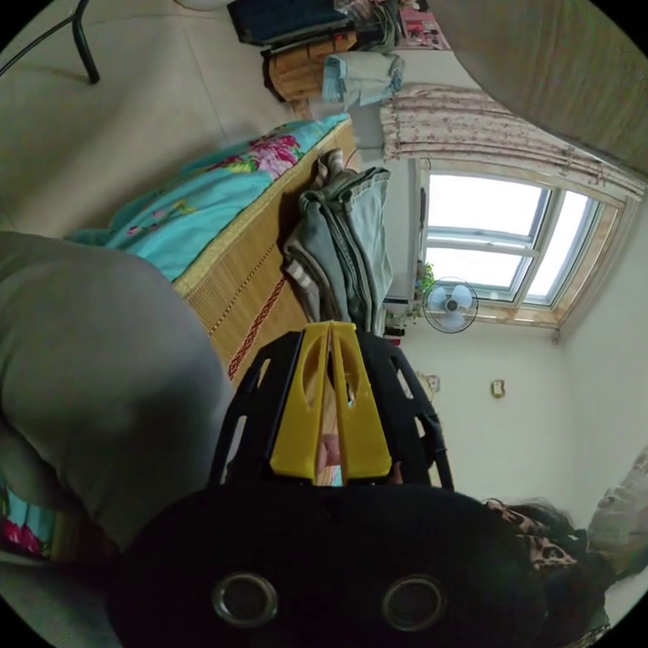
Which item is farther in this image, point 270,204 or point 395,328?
point 395,328

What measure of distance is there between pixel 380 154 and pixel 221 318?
5.302 feet

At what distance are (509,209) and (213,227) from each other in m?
2.443

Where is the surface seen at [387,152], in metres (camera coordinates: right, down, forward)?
(0.408, -1.094, 1.264)

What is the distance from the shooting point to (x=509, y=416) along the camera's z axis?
5.897 feet

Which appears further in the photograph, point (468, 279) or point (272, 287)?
point (468, 279)

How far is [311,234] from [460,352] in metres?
2.511

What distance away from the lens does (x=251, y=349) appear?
32.9 centimetres

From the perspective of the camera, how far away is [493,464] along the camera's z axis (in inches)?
62.34

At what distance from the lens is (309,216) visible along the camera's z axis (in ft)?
1.066

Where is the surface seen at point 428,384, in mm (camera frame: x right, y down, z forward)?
(1025, 587, 2167)

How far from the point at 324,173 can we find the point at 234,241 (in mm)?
280

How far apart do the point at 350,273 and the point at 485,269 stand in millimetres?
2483

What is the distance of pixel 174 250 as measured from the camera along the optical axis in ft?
0.658

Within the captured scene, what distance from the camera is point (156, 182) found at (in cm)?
54.2

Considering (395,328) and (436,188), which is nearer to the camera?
(436,188)

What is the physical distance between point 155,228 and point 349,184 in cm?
31.6

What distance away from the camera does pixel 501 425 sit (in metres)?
1.769

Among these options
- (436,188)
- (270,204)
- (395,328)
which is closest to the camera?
(270,204)

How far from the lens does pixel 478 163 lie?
3.850 ft

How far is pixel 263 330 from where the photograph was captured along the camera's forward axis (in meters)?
0.349

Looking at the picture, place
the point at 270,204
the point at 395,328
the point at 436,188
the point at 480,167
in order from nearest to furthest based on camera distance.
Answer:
the point at 270,204 < the point at 480,167 < the point at 436,188 < the point at 395,328

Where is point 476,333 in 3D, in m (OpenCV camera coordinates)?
(1.742, 0.101, 2.398)
